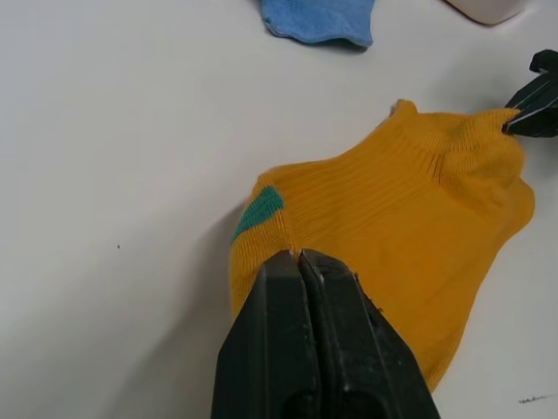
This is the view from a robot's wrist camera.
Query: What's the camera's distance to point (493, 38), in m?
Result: 0.387 m
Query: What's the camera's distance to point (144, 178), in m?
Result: 0.175 m
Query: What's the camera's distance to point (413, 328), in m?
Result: 0.160 m
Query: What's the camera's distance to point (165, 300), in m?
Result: 0.145 m
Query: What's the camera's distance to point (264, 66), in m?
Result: 0.254 m
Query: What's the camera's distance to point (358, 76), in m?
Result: 0.281 m
